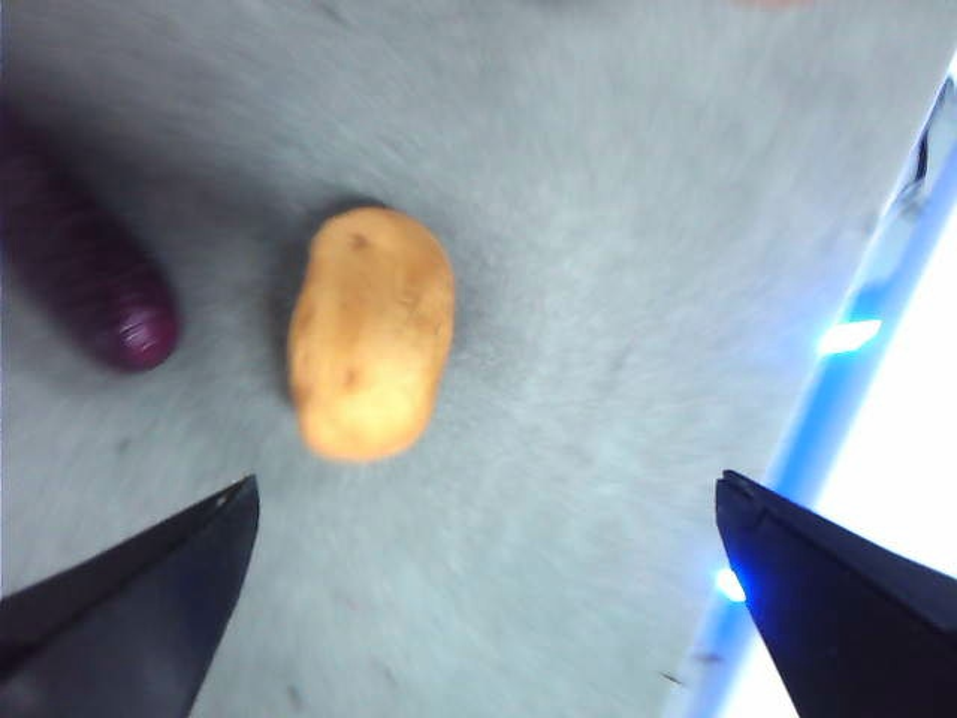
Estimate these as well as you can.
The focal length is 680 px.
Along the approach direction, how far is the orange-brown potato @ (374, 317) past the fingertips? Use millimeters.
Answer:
It's 110 millimeters.
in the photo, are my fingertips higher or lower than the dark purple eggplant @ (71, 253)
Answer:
In the photo, the fingertips appear lower than the dark purple eggplant @ (71, 253).
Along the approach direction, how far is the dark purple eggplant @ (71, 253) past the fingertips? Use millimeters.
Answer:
It's 128 millimeters.
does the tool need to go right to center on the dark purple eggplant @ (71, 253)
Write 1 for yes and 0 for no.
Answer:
0
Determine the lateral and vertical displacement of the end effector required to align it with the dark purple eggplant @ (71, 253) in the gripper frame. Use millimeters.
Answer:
Move 150 millimeters left and 22 millimeters up.
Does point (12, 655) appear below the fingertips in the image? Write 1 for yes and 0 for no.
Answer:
1.
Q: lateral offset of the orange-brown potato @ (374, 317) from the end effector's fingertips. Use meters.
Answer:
About 0.040 meters left.
